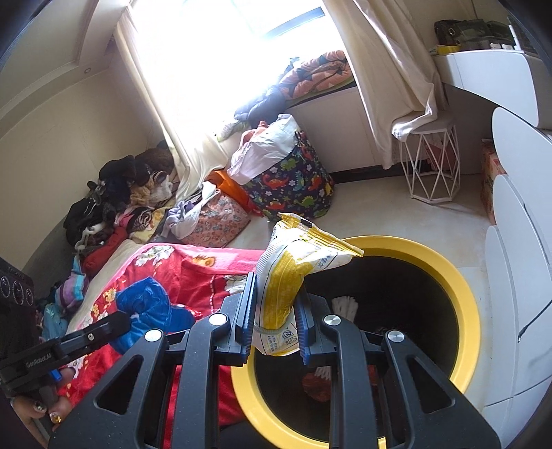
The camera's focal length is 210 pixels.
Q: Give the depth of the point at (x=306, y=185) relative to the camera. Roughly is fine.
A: I'd estimate 1.18 m.
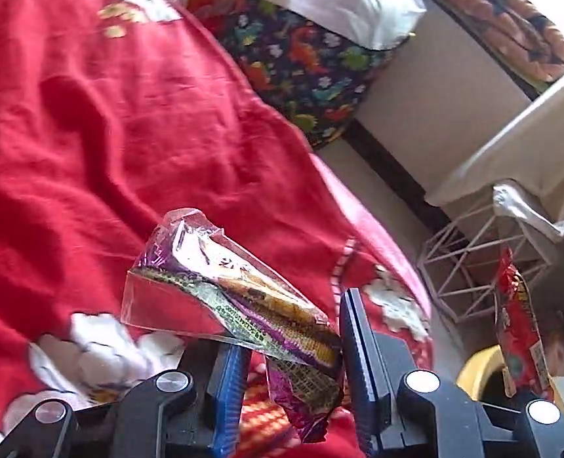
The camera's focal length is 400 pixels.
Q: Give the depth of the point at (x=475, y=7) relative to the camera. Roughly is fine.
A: I'd estimate 1.10 m.
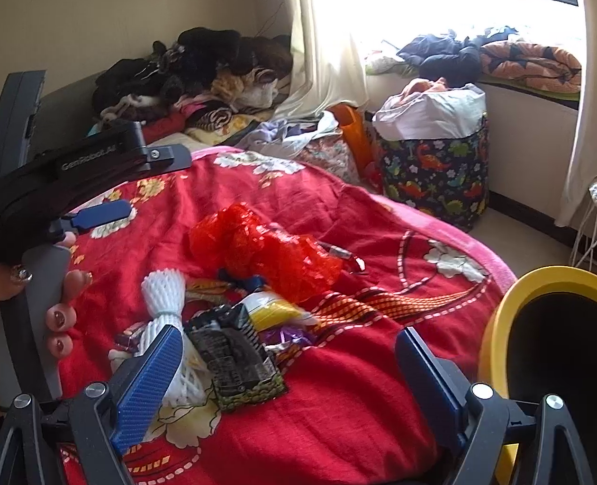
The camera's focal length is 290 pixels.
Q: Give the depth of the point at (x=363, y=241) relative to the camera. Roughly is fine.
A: I'd estimate 0.34 m.
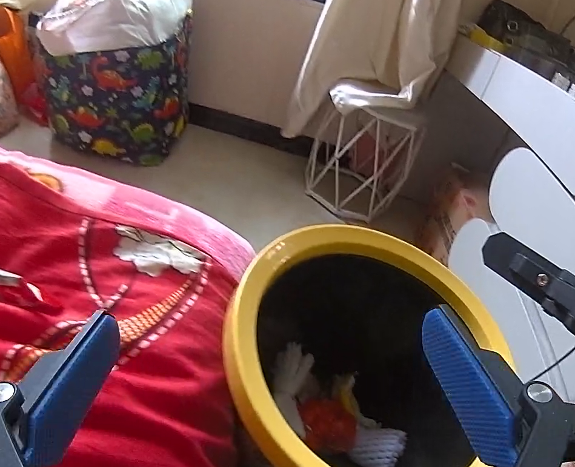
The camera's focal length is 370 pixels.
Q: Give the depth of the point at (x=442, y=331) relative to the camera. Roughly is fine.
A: I'd estimate 0.10 m.
